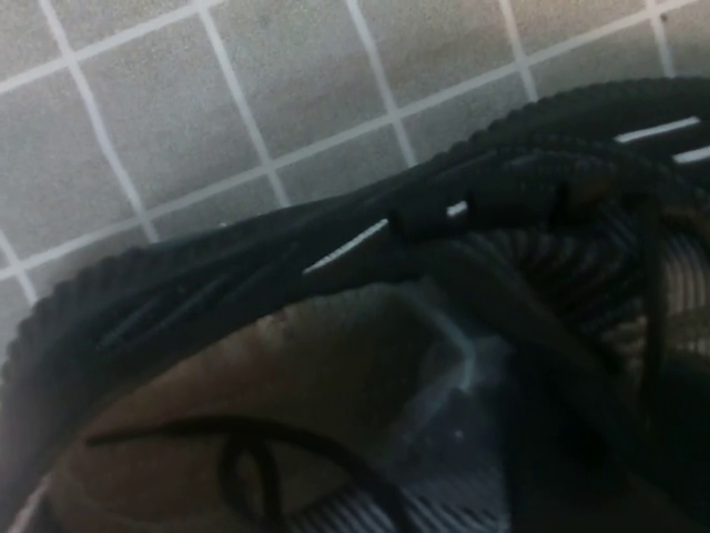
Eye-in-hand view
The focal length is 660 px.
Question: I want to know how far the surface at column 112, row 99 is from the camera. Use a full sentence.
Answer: The surface at column 112, row 99 has a depth from the camera of 0.187 m.

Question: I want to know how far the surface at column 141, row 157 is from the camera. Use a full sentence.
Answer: The surface at column 141, row 157 has a depth from the camera of 0.190 m.

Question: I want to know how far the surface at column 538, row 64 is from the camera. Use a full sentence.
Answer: The surface at column 538, row 64 has a depth from the camera of 0.192 m.

